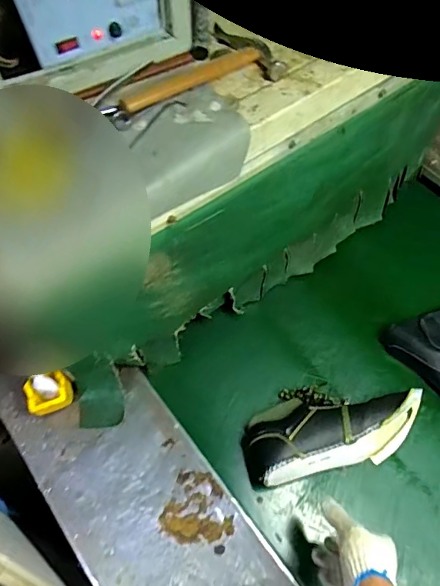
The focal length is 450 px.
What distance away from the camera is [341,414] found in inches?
28.41

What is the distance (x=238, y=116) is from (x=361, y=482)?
60.6 cm

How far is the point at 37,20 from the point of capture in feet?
1.826

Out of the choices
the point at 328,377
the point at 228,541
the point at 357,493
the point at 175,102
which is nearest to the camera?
the point at 175,102

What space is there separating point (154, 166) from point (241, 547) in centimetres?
54.6

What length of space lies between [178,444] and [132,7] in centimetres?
63.6

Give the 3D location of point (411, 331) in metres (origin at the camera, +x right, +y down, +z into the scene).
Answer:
(0.361, 0.072, 0.858)

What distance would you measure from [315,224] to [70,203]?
45.9cm

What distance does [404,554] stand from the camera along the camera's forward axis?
0.708m

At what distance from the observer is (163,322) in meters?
0.729

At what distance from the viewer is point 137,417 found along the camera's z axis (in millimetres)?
750

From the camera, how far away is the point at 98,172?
1.860 feet

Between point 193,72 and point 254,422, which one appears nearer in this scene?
point 193,72

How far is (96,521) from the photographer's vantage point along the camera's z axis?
68.7 centimetres

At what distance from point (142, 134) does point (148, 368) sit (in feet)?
1.447

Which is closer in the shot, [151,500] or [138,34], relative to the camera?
[138,34]

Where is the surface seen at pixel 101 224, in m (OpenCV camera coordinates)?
(-0.152, -0.087, 0.580)

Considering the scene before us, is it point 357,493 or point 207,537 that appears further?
point 357,493

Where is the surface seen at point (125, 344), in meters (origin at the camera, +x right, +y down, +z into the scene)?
(-0.153, 0.082, 0.730)

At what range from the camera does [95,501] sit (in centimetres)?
69.8

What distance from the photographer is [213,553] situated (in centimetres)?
66.2

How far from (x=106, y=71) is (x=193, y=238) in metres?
0.257

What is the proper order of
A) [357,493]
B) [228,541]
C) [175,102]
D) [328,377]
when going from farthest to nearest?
[328,377], [357,493], [228,541], [175,102]
